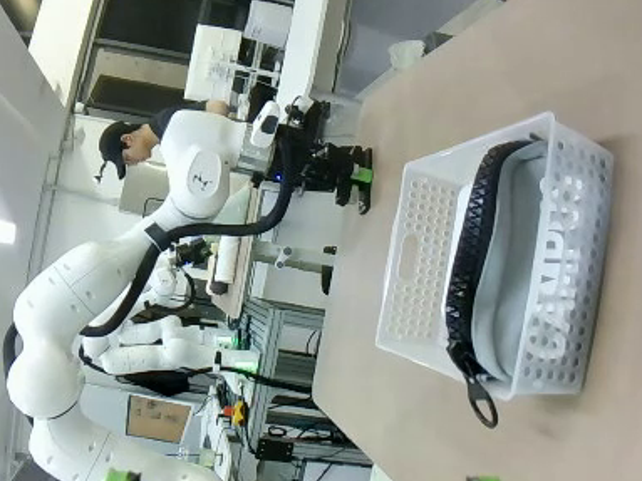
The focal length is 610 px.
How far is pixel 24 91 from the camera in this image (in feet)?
12.897

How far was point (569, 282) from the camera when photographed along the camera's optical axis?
43.2 cm

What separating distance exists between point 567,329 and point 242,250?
2.071 meters

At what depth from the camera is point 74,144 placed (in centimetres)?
525.0

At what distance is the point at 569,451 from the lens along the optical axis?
43.1 cm

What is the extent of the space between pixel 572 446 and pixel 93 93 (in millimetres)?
5907

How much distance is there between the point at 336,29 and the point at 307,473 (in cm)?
177.9

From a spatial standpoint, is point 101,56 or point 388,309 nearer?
point 388,309

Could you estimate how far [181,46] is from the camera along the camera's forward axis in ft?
18.924

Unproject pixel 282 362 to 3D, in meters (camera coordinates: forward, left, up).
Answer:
(2.740, 0.174, -0.562)

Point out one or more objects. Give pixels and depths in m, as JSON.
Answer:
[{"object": "grey pouch", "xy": [508, 265], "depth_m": 0.458}]

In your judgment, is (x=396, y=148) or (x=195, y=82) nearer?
(x=396, y=148)

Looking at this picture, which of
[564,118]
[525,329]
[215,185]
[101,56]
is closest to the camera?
[525,329]

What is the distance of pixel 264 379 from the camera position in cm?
243.3

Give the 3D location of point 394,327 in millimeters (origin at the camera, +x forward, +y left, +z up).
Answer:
(679, -84, -98)

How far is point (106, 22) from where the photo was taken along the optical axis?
551.7 centimetres

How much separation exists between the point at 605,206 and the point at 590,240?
0.103ft

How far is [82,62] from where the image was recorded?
5.424m
